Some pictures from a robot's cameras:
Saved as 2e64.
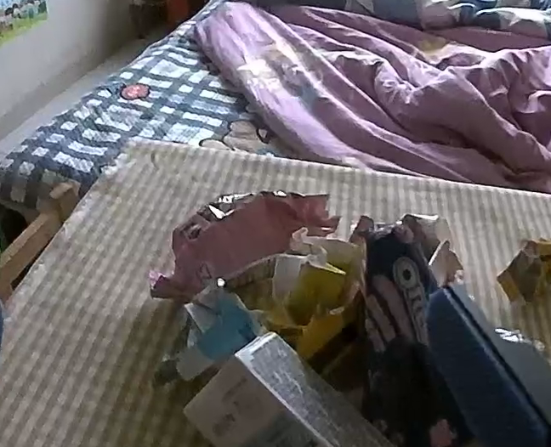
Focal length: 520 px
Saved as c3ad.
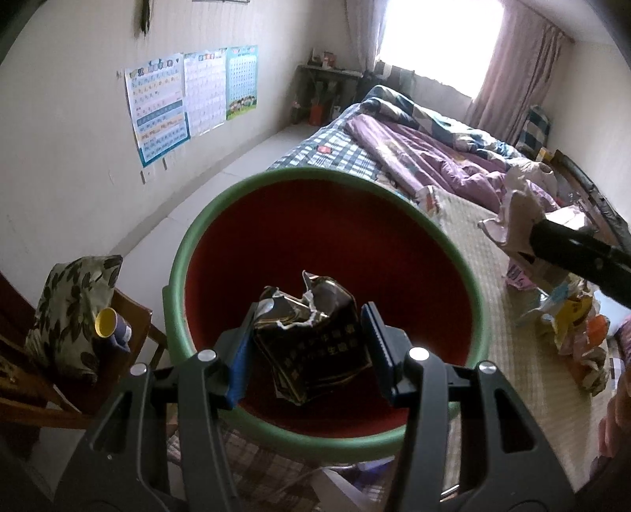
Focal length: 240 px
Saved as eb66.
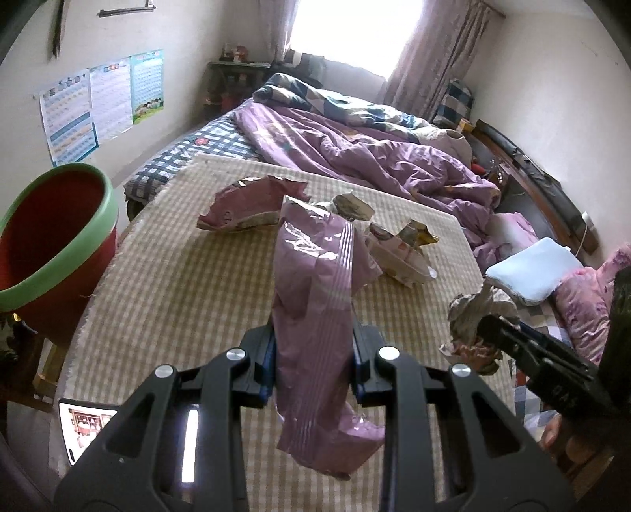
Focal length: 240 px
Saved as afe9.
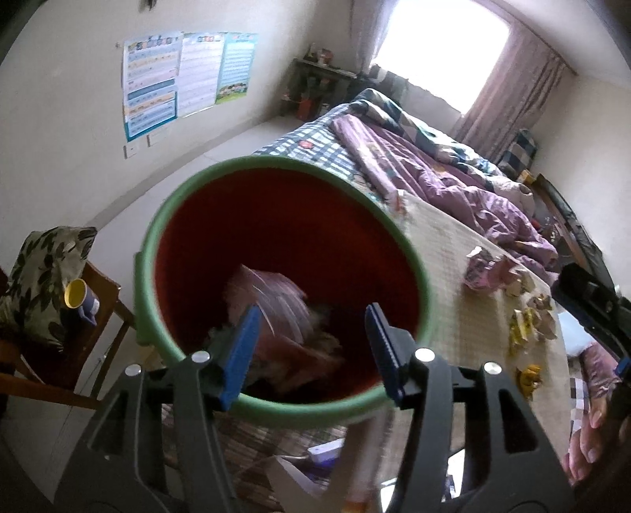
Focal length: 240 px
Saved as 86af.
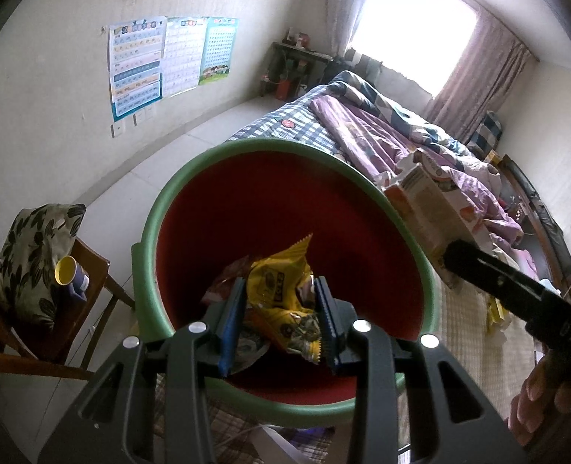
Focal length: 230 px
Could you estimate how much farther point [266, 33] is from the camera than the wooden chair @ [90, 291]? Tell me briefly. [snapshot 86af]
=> 1220 mm, approximately.
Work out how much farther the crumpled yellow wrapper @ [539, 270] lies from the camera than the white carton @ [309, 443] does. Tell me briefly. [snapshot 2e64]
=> Depth difference is 135 mm.
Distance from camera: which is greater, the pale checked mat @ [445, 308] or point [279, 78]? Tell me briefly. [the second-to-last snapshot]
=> Point [279, 78] sits farther back.
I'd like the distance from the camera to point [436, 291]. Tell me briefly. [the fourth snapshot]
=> Somewhere near 273 mm.
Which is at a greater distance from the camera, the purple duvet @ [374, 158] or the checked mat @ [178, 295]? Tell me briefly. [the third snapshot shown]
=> The purple duvet sits farther back.
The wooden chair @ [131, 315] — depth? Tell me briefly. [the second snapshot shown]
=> Roughly 505 mm from the viewpoint.
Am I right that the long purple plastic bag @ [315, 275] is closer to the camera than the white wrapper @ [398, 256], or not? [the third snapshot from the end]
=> yes
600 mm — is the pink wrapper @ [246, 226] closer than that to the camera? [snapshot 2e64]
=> yes
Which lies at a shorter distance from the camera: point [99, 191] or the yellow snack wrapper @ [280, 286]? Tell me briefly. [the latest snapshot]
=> The yellow snack wrapper @ [280, 286] sits closer.
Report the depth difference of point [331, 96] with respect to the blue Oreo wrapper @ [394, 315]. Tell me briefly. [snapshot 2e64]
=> 968 mm more distance.
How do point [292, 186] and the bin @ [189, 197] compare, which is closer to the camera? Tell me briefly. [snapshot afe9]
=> The bin @ [189, 197] is in front.
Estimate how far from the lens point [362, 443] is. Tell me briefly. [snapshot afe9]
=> Close to 147 mm.
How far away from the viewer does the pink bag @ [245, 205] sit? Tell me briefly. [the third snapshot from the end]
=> Estimated at 256 mm.
